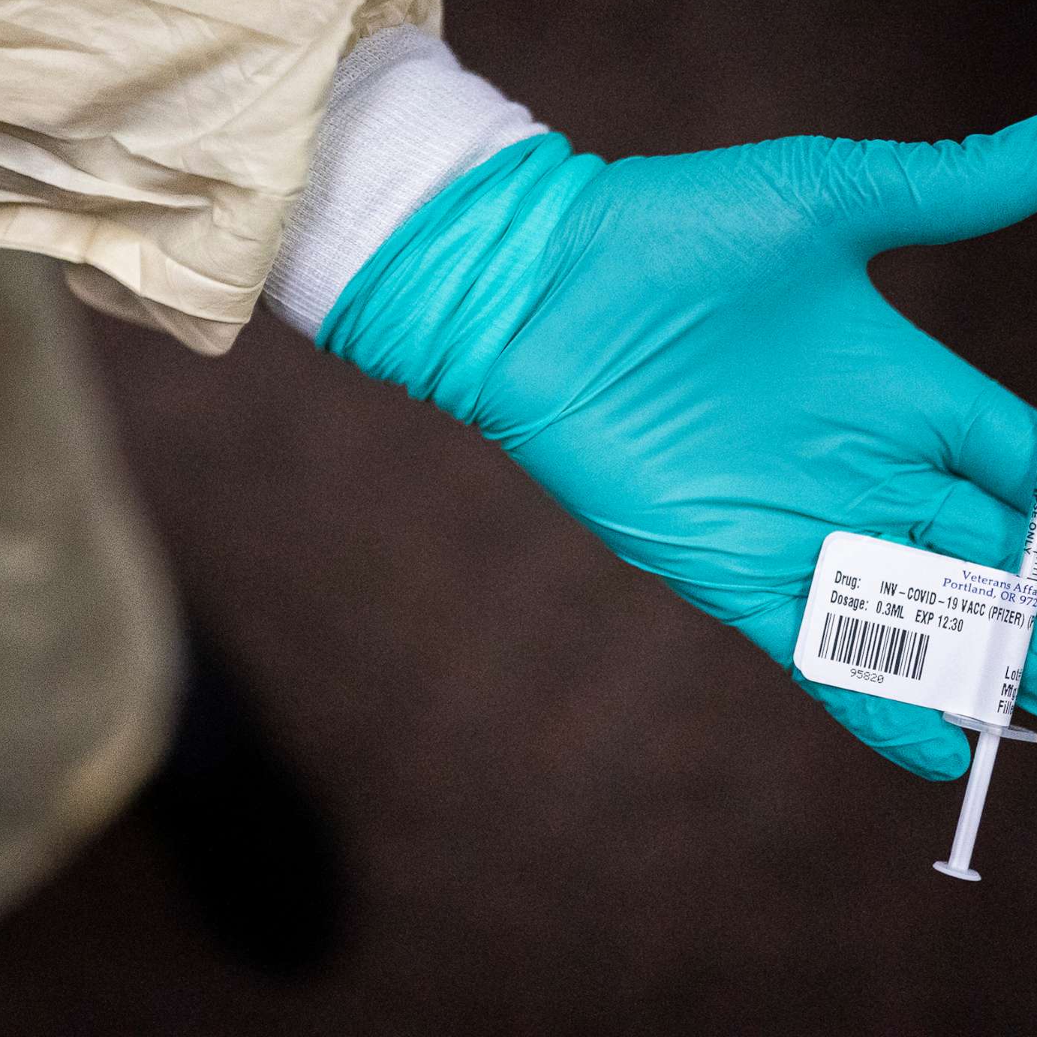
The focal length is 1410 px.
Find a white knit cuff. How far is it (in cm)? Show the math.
Location: (382, 160)
Endpoints: (273, 308), (452, 55)
Apparent size = sqrt((452 - 273)**2 + (308 - 55)**2) = 310 px
Actual size ~ 6.9 cm
Distance = focal length * actual size / apparent size = 1410 * 6.9 / 310 = 31.4 cm
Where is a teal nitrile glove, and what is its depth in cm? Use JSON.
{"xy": [785, 396], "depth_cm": 35.2}
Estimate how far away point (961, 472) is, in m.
0.36
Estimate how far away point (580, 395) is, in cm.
34.4
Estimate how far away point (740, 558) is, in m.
0.34
